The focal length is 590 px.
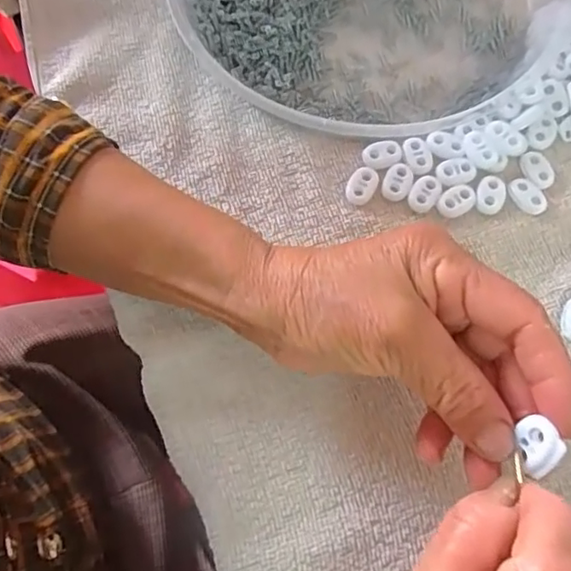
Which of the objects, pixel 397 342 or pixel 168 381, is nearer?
pixel 397 342

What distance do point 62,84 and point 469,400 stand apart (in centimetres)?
27.9

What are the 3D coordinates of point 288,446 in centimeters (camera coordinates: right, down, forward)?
(0.1, 7.3, 28.2)

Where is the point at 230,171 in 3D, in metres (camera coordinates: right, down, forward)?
(-0.031, -0.064, 0.318)

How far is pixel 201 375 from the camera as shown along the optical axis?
287 mm

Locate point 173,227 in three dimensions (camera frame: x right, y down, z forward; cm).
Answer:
(-4.9, -2.6, 25.0)

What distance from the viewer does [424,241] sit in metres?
0.227

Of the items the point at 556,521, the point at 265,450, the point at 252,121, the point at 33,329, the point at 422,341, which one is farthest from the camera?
the point at 33,329

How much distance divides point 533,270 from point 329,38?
7.03 inches

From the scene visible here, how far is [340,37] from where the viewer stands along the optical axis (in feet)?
1.137

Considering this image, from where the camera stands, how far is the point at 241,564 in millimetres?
268

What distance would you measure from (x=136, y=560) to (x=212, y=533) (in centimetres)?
18.7

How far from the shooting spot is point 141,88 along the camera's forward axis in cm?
33.2

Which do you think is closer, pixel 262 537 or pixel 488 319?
pixel 488 319

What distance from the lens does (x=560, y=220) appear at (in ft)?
1.037

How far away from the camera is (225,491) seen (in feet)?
0.902

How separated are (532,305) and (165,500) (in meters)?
0.340

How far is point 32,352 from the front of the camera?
44.8 centimetres

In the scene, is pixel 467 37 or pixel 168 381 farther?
pixel 467 37

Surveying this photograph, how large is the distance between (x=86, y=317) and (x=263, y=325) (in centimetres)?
28.7

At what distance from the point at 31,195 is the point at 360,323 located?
154 mm

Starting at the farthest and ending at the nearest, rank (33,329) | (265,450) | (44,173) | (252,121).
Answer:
1. (33,329)
2. (252,121)
3. (265,450)
4. (44,173)

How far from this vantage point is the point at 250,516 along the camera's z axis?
27.3cm
